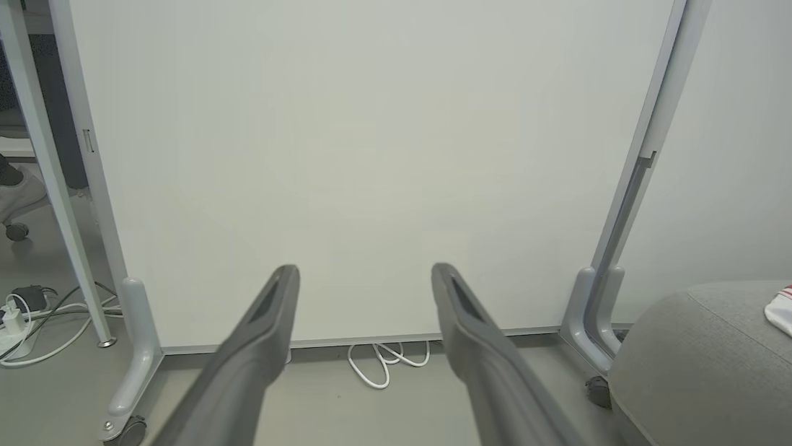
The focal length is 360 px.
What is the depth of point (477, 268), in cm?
76.5
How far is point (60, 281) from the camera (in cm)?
112.3
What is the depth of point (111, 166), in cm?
58.0
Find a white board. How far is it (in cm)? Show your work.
Position in the image: (355, 139)
Endpoints: (104, 173), (619, 173)
Apparent span = 619 - 104 = 515 px
True span ≈ 96.4 cm
Distance from the camera = focal length * true span / apparent span = 360 * 96.4 / 515 = 67.4 cm
